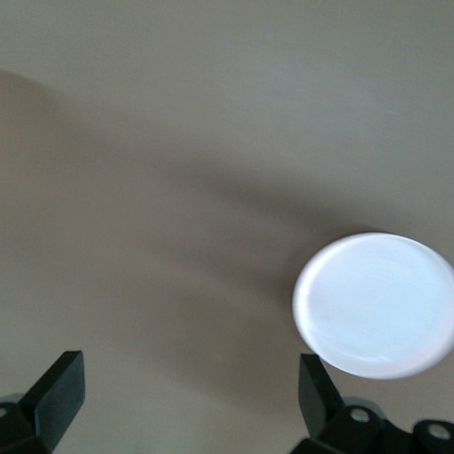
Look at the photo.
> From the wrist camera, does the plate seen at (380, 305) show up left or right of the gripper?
right
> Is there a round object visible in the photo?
Yes, a round object is visible.
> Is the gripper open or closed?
The gripper is open.
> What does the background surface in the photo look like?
A plain, greyish-beige surface
